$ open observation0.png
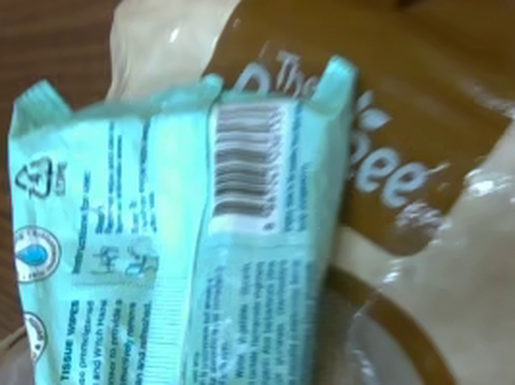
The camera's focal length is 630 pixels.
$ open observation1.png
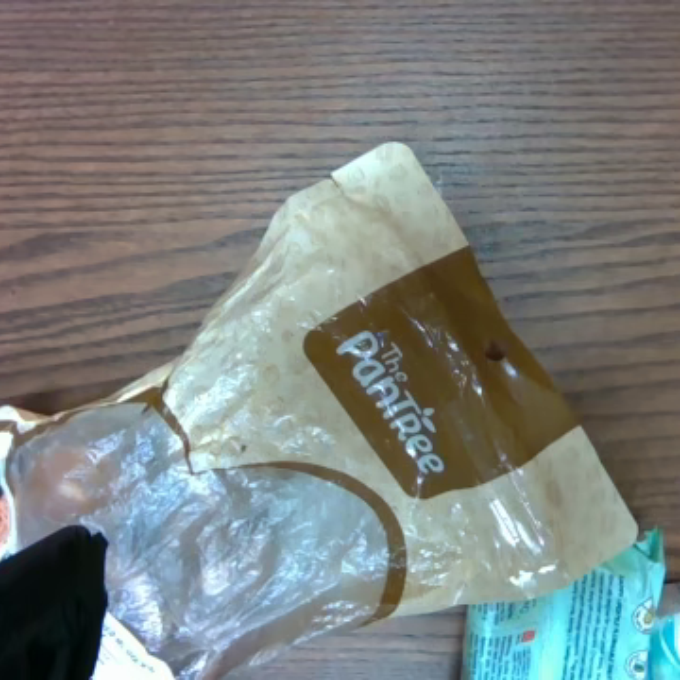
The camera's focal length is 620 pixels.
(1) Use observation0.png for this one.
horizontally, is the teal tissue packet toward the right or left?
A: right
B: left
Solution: B: left
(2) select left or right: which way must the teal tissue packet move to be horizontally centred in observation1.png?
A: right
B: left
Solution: B: left
